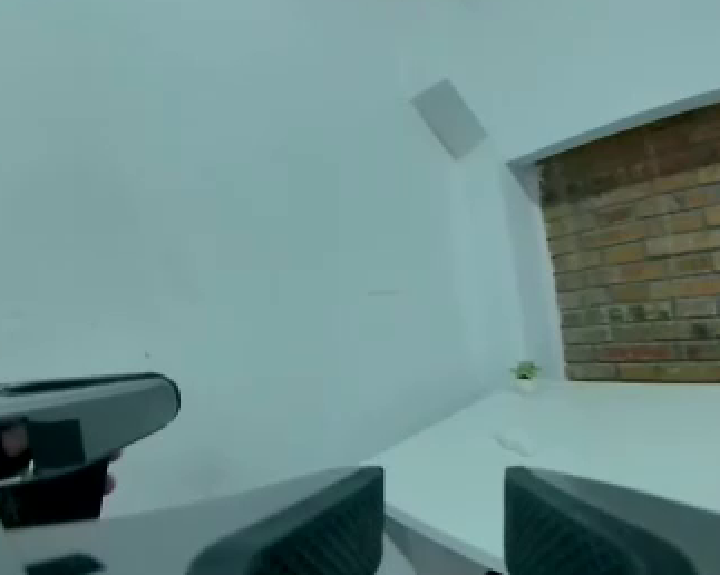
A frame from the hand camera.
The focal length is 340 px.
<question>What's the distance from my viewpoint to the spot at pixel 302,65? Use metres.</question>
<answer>Approx. 0.766 metres.</answer>
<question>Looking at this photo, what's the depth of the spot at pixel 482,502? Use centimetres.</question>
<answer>Approx. 40.2 centimetres.</answer>
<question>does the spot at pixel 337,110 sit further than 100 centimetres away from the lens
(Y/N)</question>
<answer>N.</answer>
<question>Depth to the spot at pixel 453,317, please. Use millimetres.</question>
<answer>Approx. 924 millimetres.</answer>
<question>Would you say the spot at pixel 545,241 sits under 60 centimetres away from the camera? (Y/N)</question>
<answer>N.</answer>
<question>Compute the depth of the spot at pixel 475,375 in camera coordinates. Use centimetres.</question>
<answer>Approx. 94.0 centimetres.</answer>
